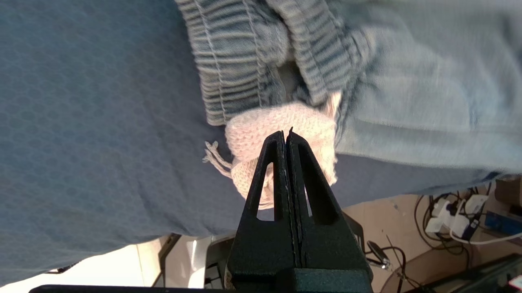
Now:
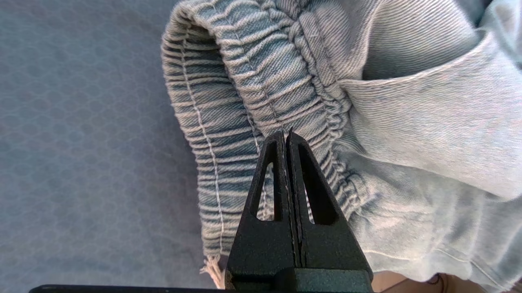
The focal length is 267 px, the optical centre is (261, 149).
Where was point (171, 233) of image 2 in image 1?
[173, 118]
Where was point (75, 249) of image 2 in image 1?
[86, 123]
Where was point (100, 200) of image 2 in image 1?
[105, 78]
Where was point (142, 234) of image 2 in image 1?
[146, 116]
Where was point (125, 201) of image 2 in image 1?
[128, 81]
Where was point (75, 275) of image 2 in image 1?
[88, 149]
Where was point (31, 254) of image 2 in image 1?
[49, 124]
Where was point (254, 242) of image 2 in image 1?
on the gripper
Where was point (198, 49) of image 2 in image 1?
out of view
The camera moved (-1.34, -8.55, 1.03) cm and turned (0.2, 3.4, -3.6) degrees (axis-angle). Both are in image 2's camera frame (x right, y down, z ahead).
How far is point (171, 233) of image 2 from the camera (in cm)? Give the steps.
Match in image 1: (173, 118)
Lens distortion: small
Without the rotation = (173, 118) rotated by (-0.2, -3.4, 3.6) degrees = (157, 112)
Shift in y = 112 - 233 = -121 px
Pixels from centre = 112 - 149 = -37 px
Depth = (focal length · move down - pixels from centre · move ahead) / shift = (267 · (-8.55) - (-37) · 1.03) / (-121) = (-2282.85 - (-38.11)) / (-121) = -2244.74 / (-121) = 18.6 cm
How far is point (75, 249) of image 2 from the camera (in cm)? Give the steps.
Match in image 1: (86, 123)
Lens distortion: small
Without the rotation = (86, 123) rotated by (-0.2, -3.4, 3.6) degrees = (65, 111)
Shift in y = 111 - 249 = -138 px
Pixels from centre = 111 - 149 = -38 px
Depth = (focal length · move down - pixels from centre · move ahead) / shift = (267 · (-8.55) - (-38) · 1.03) / (-138) = (-2282.85 - (-39.14)) / (-138) = -2243.71 / (-138) = 16.3 cm
